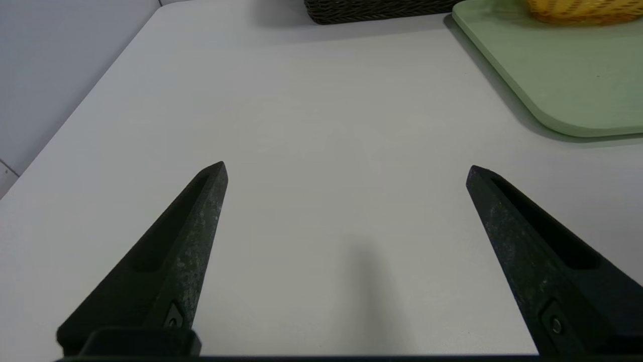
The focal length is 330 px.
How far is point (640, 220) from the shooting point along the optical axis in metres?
0.189

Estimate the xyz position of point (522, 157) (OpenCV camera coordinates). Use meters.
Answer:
(0.146, -0.018, 0.232)

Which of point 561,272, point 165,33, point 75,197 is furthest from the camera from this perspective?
point 165,33

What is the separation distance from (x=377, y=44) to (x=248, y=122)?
0.613ft

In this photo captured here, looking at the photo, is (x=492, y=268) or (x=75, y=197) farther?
(x=75, y=197)

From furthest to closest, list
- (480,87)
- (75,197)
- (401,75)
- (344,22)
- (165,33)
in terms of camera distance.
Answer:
(165,33)
(344,22)
(401,75)
(480,87)
(75,197)

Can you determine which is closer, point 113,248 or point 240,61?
point 113,248

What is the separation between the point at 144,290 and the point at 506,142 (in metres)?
0.256

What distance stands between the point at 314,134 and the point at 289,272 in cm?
12.5

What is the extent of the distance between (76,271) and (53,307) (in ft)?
0.075

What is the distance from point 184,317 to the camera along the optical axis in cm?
8.0

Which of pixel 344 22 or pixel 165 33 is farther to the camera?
pixel 165 33

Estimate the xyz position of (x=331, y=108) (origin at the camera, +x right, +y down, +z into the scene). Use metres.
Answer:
(0.010, -0.068, 0.295)

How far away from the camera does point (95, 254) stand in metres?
0.208

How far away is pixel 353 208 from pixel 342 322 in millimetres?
73

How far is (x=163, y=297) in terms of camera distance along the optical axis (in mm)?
69

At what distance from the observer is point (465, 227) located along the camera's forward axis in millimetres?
197

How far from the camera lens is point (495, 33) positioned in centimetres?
36.0

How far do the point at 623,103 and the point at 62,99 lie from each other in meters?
0.515

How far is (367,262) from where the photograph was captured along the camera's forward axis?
0.613 feet

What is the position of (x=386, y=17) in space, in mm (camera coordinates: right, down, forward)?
(86, -215, 420)

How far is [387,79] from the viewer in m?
0.320

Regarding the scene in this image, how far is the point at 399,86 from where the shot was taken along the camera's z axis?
0.309 metres
